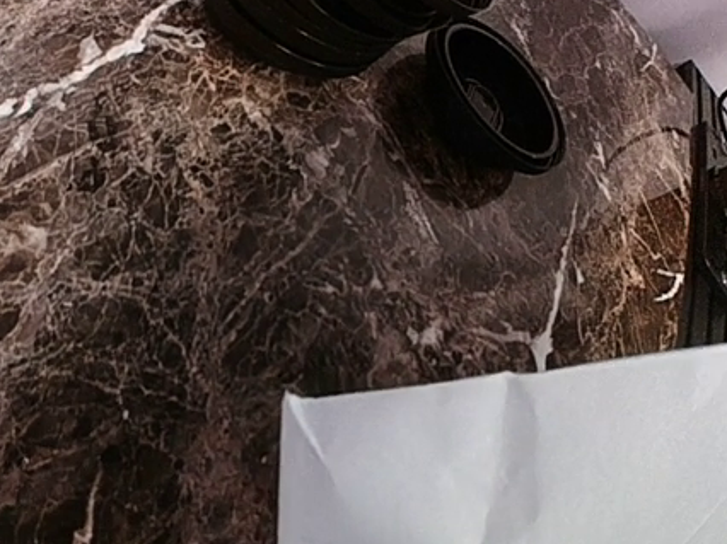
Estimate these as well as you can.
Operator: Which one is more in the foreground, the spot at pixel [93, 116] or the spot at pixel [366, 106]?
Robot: spot at pixel [93, 116]
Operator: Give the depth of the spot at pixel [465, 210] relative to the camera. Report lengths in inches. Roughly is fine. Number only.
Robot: 10
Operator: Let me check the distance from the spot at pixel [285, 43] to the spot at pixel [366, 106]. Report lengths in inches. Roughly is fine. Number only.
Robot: 2
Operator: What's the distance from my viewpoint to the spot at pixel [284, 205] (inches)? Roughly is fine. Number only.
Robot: 8
